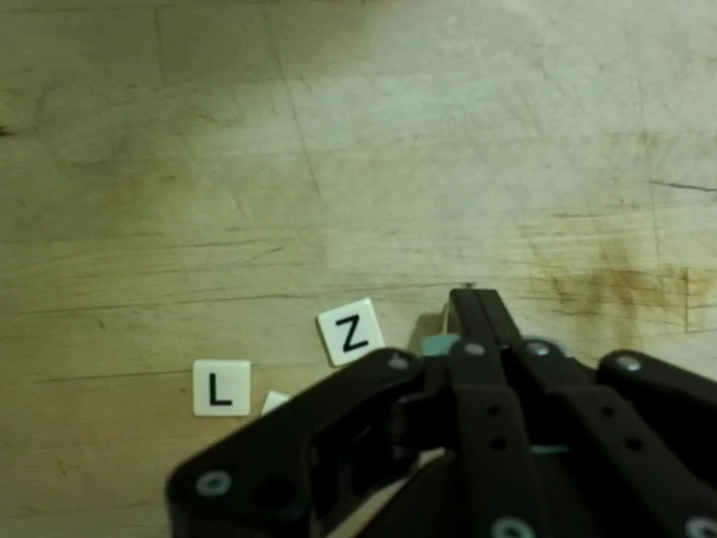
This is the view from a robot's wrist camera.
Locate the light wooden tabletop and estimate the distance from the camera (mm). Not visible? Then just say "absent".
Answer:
(376,149), 180 mm
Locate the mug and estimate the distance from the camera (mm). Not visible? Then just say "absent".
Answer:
absent
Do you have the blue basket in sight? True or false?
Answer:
False.
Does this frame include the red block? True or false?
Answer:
False.
